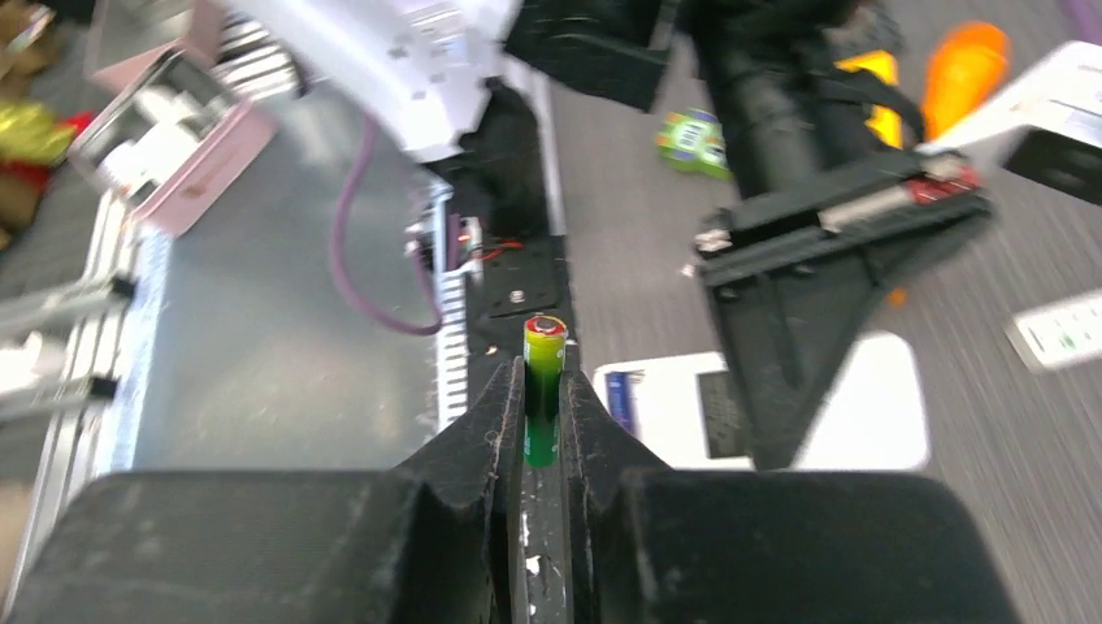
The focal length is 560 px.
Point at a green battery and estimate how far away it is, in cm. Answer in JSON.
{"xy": [545, 330], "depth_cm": 13.3}
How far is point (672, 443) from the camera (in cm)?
24.8
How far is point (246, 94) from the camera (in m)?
0.706
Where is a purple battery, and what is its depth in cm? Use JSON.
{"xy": [617, 380], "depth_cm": 26.4}
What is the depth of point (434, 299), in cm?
52.6
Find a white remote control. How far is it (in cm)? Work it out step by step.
Pixel: (1054, 332)
Opposite edges: (1052, 304), (1070, 366)
Size in pixels = sqrt((1070 - 1052)^2 + (366 - 304)^2) = 65 px
True size ≈ 4.1 cm
Depth = focal length * true size / size in pixels = 560 * 4.1 / 65 = 35.3 cm
